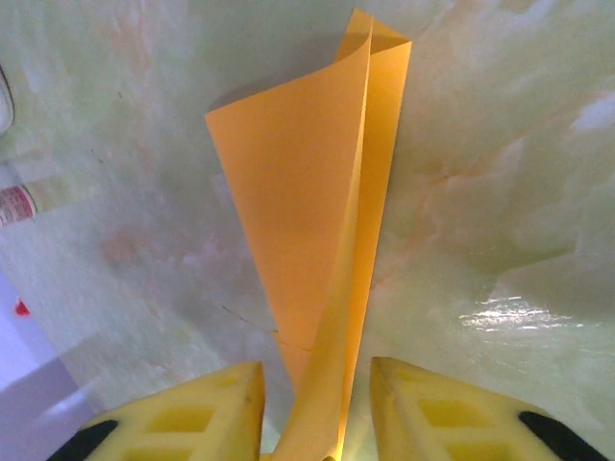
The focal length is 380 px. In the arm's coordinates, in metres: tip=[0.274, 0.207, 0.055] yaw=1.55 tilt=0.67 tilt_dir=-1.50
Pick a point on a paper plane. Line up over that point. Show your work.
Paper plane: pixel (299, 212)
Where the gripper would land: (396, 292)
Offset right in the image ≈ -0.037 m
Offset up in the image ≈ 0.020 m
Image right, in the arm's axes = (cos(yaw), sin(yaw)) = (cos(1.55), sin(1.55)) = (0.021, 1.000)
Image up, in the arm's axes = (-sin(yaw), cos(yaw)) = (-1.000, 0.021)
Move = offset right × image right + offset up × image up = -0.037 × (0.021, 1.000) + 0.020 × (-1.000, 0.021) = (-0.021, -0.037) m
New position = tip + move = (0.274, 0.207) + (-0.021, -0.037) = (0.253, 0.170) m
Length of the move = √((-0.021)² + (-0.037)²) = 0.043 m
Lined up to begin with (within 0.02 m)? 0.043 ≥ 0.02, so no
